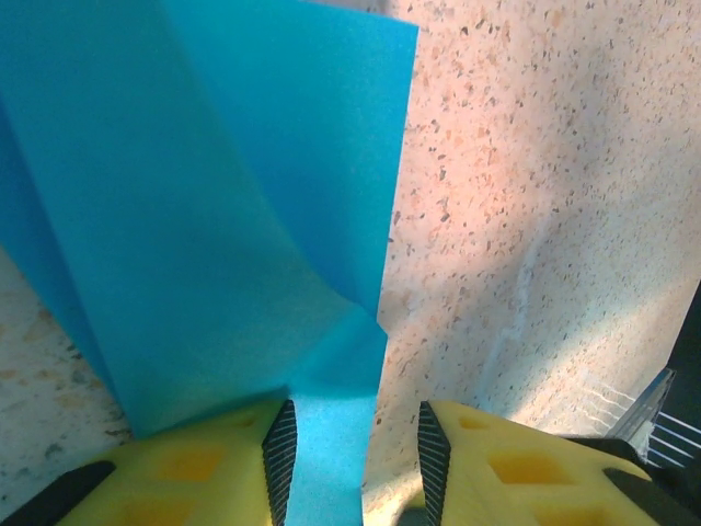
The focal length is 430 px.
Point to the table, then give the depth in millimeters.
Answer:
[548,164], 138 millimeters

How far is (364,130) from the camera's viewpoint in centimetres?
7.9

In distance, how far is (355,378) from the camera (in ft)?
0.332

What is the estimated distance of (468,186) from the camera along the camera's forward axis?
11.2cm

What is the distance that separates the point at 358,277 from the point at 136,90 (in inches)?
2.12

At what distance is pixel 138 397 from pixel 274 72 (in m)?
0.055

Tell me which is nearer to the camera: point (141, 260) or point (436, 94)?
point (141, 260)

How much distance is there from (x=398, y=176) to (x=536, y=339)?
0.399ft

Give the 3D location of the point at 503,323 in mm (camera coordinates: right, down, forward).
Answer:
(55, 22, 154)

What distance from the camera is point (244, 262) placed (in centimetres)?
7.2

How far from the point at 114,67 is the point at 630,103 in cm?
18.4

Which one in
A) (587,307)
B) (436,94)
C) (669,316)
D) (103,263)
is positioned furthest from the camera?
(669,316)

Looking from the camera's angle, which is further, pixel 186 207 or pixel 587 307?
pixel 587 307

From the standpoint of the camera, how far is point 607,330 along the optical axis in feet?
0.831

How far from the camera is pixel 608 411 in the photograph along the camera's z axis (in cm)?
34.0

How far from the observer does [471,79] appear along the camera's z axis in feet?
0.325

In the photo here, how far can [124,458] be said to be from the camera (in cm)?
6.5

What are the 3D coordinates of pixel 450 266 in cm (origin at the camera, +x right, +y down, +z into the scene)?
(2.8, 0.1, 11.9)
